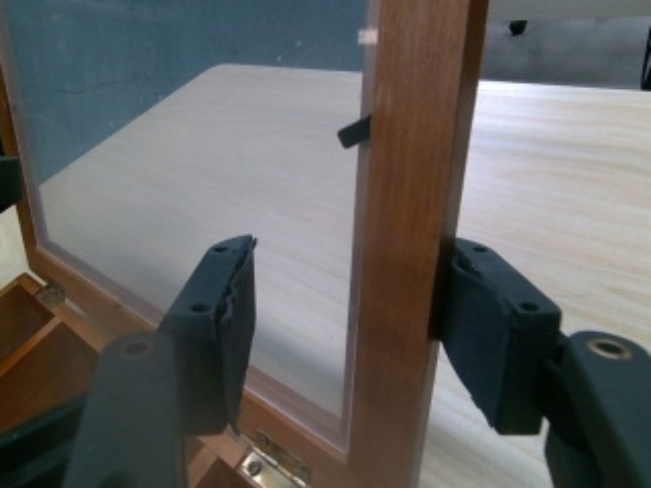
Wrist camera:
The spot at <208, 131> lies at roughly 127 mm from the camera.
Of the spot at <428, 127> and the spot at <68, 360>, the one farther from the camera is the spot at <68, 360>.
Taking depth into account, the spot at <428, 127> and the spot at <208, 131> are 72 mm apart.
